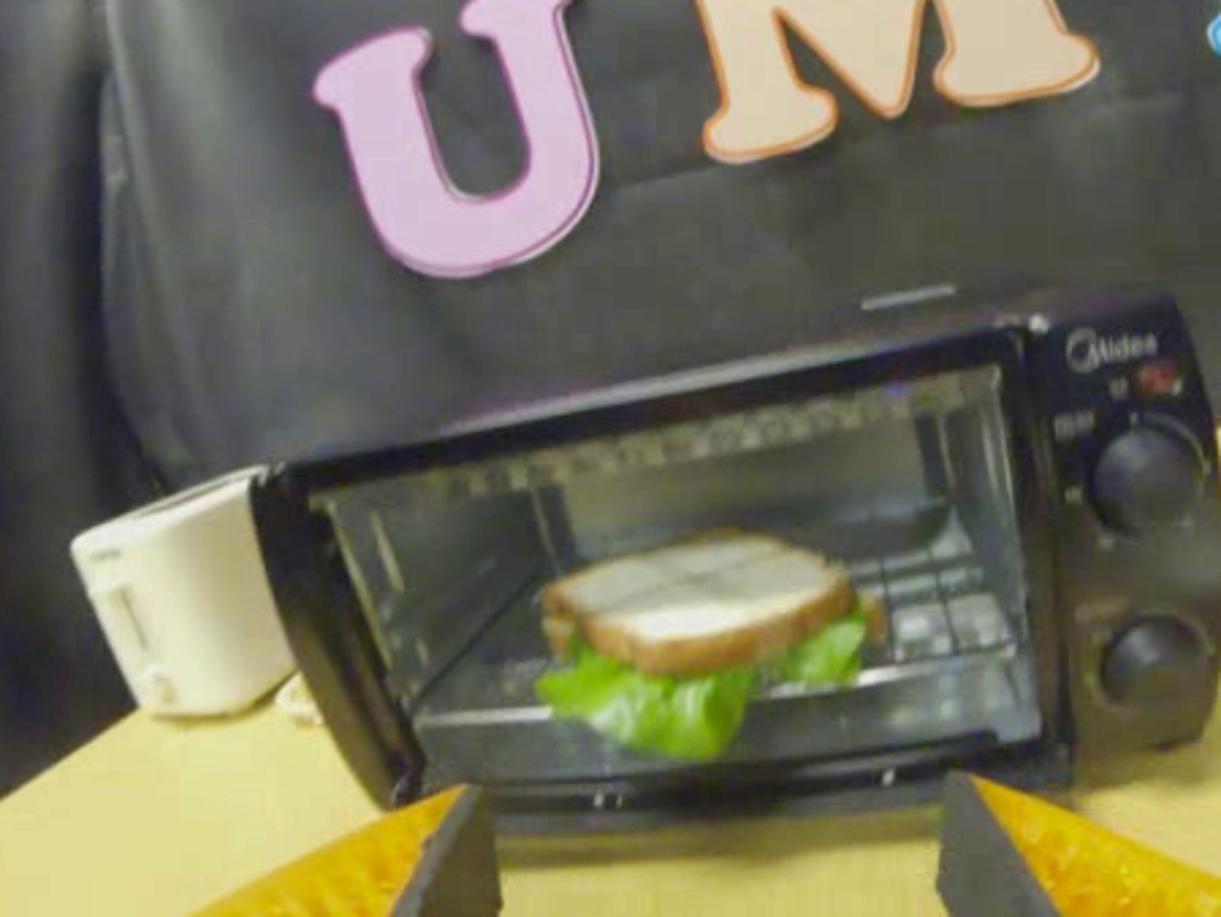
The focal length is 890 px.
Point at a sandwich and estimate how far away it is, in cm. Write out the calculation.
Pixel: (706, 617)
Opposite edges: (541, 690), (872, 602)
Apparent size = sqrt((872 - 541)^2 + (690 - 602)^2) = 342 px
Physical size: about 12.5 cm
Depth = focal length * physical size / apparent size = 890 * 12.5 / 342 = 32.5 cm
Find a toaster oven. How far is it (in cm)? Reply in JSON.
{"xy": [1056, 495], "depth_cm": 26.3}
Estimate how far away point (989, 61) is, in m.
0.652
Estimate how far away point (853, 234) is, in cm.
72.0
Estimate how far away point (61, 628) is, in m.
0.769
